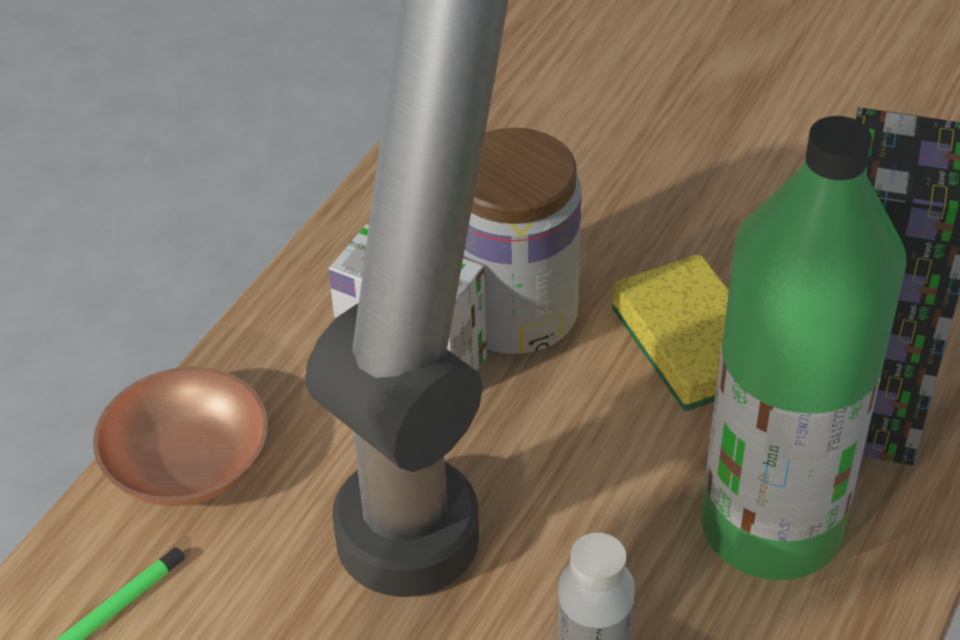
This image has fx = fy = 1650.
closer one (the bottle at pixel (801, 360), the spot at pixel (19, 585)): the bottle at pixel (801, 360)
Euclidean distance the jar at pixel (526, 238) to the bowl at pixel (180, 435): 26 cm
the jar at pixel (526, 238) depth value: 104 cm
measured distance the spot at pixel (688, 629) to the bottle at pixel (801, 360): 20 cm
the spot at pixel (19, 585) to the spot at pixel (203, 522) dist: 12 cm
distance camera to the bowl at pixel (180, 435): 108 cm
